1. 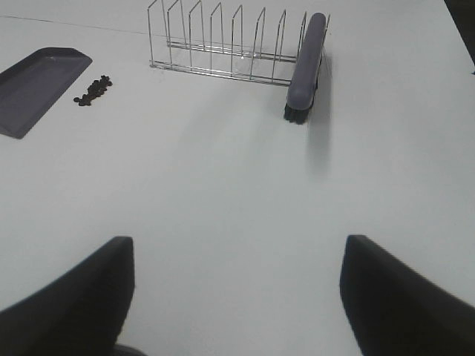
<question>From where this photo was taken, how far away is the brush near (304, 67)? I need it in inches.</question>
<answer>20.1</answer>
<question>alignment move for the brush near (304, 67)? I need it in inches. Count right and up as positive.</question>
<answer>+4.0, +0.6</answer>
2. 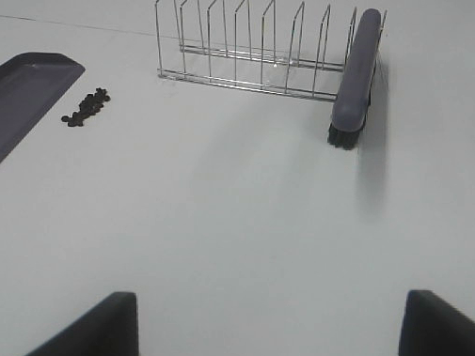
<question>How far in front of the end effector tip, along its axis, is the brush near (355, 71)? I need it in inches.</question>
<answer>17.0</answer>
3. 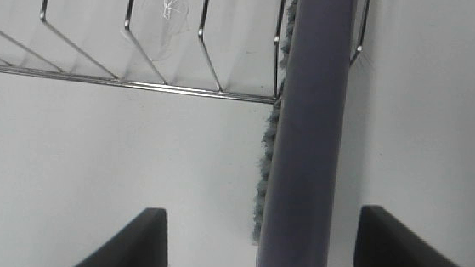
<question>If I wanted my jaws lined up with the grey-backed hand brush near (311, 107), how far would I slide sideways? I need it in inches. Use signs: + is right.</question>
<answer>+1.0</answer>
